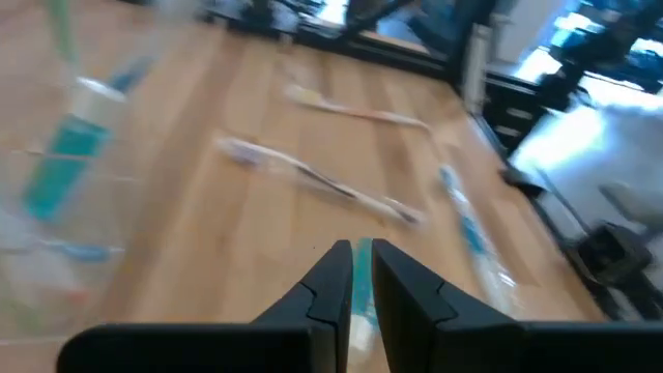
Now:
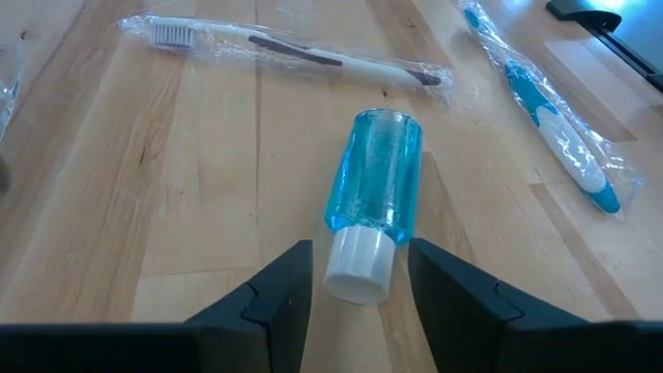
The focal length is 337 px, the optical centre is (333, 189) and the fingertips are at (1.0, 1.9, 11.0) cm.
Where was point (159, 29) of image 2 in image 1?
[239, 150]
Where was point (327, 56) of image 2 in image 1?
[347, 191]
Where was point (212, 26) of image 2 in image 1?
[274, 154]
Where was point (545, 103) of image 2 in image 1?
[481, 249]
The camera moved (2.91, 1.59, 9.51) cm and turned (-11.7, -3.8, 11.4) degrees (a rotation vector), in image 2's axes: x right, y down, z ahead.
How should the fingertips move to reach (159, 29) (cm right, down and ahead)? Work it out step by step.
Same point in image 1: (239, 150)
Lens distortion: small
Without the rotation = (239, 150) rotated by (11.7, 3.8, -11.4) degrees = (247, 97)
Shift in x = 247 - 159 = 88 px
Pixels from centre = 247 - 333 = -86 px
Depth = (focal length × move right - pixels from centre × move ahead) / shift = (337 × 2.91 - (-86) × 9.51) / 88 = (980.67 - (-817.86)) / 88 = 1798.53 / 88 = 20.4 cm
Right of the camera ≈ -10.7 cm
Down from the camera ≈ -9.9 cm
Offset = (right, down, depth) - fingertips = (-10.7, -9.9, 20.4) - (1.0, 1.9, 11.0) = (-11.7, -11.8, 9.4) cm
Would closing now pinch that exact spot? no
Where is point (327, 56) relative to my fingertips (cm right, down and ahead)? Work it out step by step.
Same point in image 1: (347, 191)
Lens distortion: small
Without the rotation = (347, 191) rotated by (11.7, 3.8, -11.4) degrees = (363, 116)
Shift in y = 116 - 56 = 60 px
Pixels from centre = 116 - 189 = -73 px
Depth = (focal length × move down - pixels from centre × move ahead) / shift = (337 × 1.59 - (-73) × 9.51) / 60 = (535.83 - (-694.23)) / 60 = 1230.06 / 60 = 20.5 cm
Right of the camera = (x - centre x) × depth / focal length = (327 - 333) × 20.5 / 337 = -0.4 cm
Down from the camera = (y - centre y) × depth / focal length = (56 - 189) × 20.5 / 337 = -8.1 cm
Offset = (right, down, depth) - fingertips = (-0.4, -8.1, 20.5) - (1.0, 1.9, 11.0) = (-1.4, -10.0, 9.5) cm
Would closing now pinch that exact spot? no
